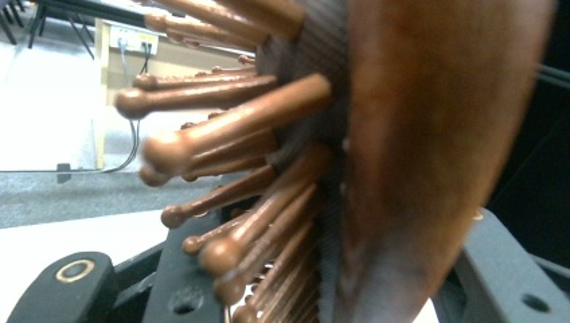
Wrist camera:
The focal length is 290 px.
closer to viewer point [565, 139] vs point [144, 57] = point [565, 139]
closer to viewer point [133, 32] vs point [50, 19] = point [133, 32]
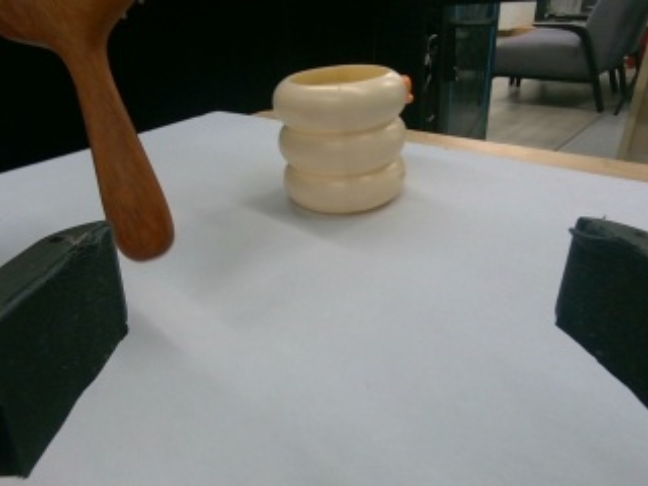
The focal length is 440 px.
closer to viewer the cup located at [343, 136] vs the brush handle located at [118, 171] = brush handle
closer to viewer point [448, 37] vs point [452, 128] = point [448, 37]
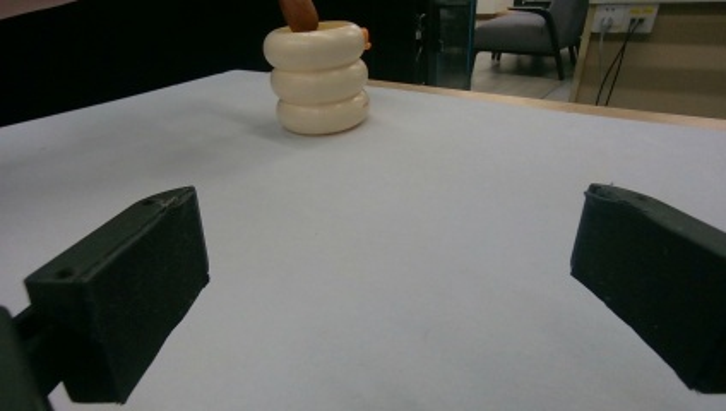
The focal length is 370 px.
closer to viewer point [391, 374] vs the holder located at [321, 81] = point [391, 374]
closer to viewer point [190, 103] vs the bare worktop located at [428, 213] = bare worktop located at [428, 213]
